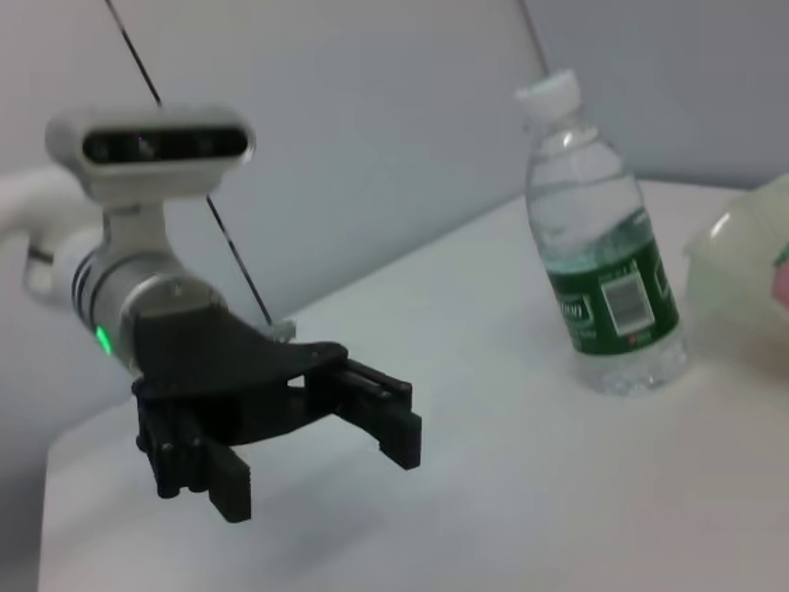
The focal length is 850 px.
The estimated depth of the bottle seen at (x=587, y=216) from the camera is 43.8 centimeters.
